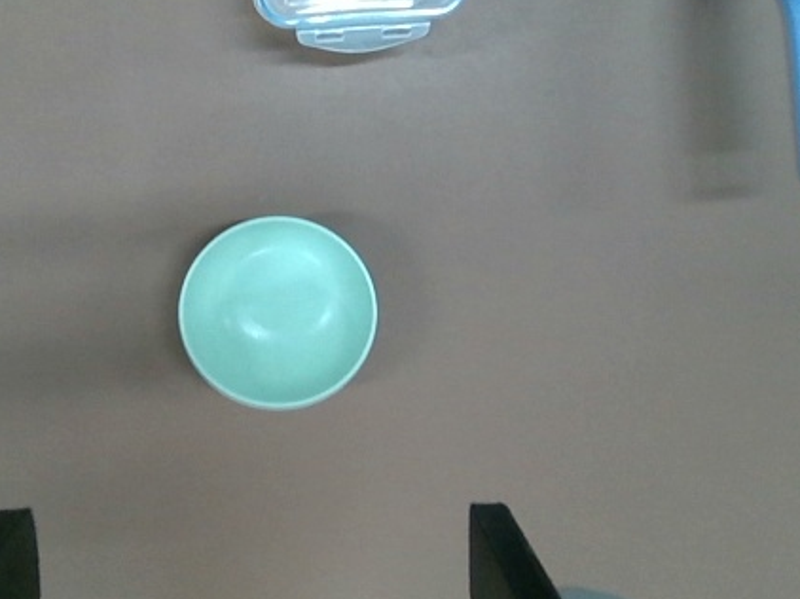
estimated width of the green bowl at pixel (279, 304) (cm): 14
